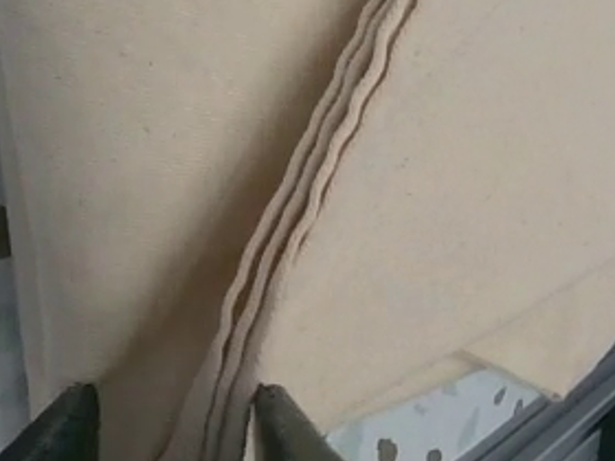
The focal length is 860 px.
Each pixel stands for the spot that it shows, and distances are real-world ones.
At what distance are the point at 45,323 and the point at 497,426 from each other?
0.304 metres

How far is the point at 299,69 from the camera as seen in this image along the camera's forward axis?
0.156 m

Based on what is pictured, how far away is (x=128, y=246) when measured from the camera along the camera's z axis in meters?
0.141

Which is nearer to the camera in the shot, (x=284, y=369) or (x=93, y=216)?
(x=93, y=216)

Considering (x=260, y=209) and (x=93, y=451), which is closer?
(x=93, y=451)

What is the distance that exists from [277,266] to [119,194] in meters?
0.030

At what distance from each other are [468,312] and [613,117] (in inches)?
2.76

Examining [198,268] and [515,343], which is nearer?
[198,268]

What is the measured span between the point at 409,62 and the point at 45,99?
7.1cm

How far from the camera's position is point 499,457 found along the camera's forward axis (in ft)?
1.374

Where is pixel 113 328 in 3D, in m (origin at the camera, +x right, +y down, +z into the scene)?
(-0.033, 0.017, 0.143)

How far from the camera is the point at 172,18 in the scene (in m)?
0.139

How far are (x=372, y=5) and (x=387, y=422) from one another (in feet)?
0.672

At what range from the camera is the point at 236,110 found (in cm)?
15.0

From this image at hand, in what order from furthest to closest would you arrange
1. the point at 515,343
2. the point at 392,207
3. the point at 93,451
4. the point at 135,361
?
the point at 515,343
the point at 392,207
the point at 135,361
the point at 93,451

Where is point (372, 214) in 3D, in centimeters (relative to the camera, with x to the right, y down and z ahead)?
(1.2, -0.3, 16.6)

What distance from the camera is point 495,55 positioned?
18.7 cm

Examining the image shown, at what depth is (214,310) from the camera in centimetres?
15.2

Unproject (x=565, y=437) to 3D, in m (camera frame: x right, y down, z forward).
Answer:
(0.139, 0.113, 0.476)

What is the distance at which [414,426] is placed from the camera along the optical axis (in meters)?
0.346

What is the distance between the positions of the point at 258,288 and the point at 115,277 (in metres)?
0.024

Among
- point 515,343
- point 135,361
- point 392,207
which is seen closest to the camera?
point 135,361

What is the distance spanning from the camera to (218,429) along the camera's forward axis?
14.6 centimetres
